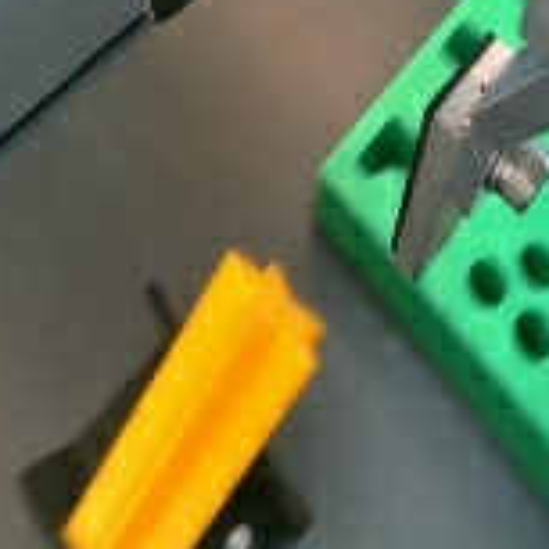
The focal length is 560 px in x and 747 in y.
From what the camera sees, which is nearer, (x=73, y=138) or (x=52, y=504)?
(x=52, y=504)

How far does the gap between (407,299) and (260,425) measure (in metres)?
0.13

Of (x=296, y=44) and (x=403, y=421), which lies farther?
(x=296, y=44)

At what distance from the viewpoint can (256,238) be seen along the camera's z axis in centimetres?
38.1

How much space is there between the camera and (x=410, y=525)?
335mm

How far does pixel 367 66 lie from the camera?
1.373 ft

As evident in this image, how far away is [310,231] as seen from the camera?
38.2 centimetres

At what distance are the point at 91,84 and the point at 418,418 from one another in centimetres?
29.1

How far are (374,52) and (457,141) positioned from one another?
1.101 feet

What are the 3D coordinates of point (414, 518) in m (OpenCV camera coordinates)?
(0.081, 0.105, 0.336)

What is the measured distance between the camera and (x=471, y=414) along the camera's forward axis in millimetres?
352

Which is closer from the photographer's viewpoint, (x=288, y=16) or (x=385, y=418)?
(x=385, y=418)

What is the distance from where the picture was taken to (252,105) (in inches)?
16.07

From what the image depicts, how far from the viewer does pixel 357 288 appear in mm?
372

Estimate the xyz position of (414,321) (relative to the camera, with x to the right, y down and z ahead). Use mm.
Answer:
(86, 21, 350)

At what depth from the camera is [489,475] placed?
0.34m

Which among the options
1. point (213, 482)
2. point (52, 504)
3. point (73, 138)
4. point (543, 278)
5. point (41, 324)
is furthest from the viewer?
point (73, 138)

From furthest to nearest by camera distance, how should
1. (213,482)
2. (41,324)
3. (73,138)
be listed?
1. (73,138)
2. (41,324)
3. (213,482)

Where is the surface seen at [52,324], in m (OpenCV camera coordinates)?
(-0.145, 0.024, 0.363)

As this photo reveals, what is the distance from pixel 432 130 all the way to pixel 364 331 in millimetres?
260

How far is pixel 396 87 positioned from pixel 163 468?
22.5 centimetres

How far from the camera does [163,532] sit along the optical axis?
0.27 m

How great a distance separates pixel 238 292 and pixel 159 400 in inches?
2.31
